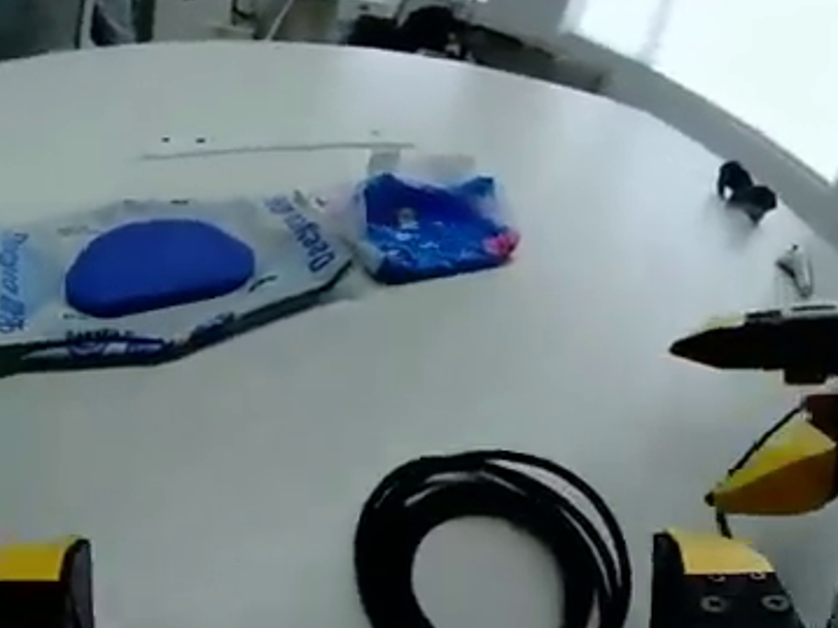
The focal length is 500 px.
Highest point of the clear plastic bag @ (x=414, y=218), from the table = 4.7 centimetres.
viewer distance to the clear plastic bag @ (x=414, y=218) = 34.9 centimetres.
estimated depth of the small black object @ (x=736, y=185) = 80.2 centimetres.
